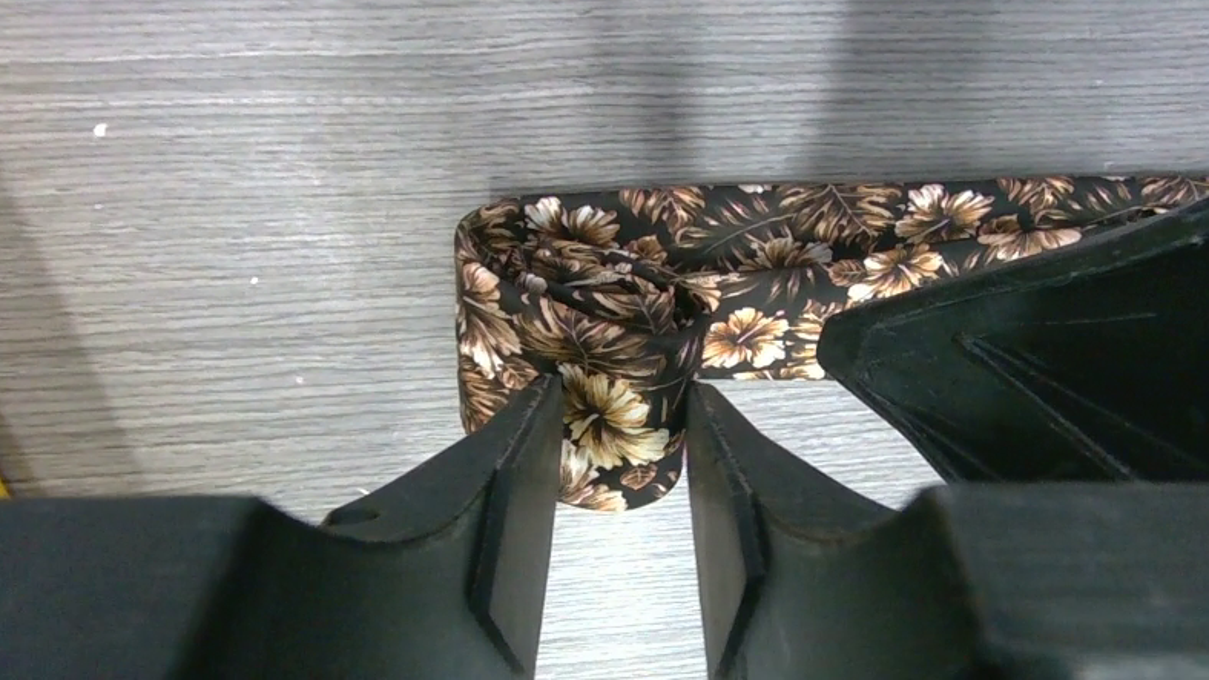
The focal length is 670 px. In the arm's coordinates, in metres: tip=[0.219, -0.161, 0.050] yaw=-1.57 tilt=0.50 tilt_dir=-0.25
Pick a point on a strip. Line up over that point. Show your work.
Strip: pixel (639, 289)
Spot straight below the gripper: (621, 395)
Gap right in the image ≈ 0.004 m
Gap up in the image ≈ 0.025 m
Image right, in the arm's axes = (cos(yaw), sin(yaw)) = (cos(-1.57), sin(-1.57)) = (0.001, -1.000)
Image up, in the arm's axes = (-sin(yaw), cos(yaw)) = (1.000, 0.001)
Move = gap right · image right + gap up · image up = 0.004 · (0.001, -1.000) + 0.025 · (1.000, 0.001) = (0.025, -0.004) m
New position = tip + move = (0.219, -0.161) + (0.025, -0.004) = (0.244, -0.165) m
Length of the move = √(0.025² + (-0.004)²) = 0.025 m
Lined up to begin with (within 0.02 m)? 0.025 ≥ 0.02, so no
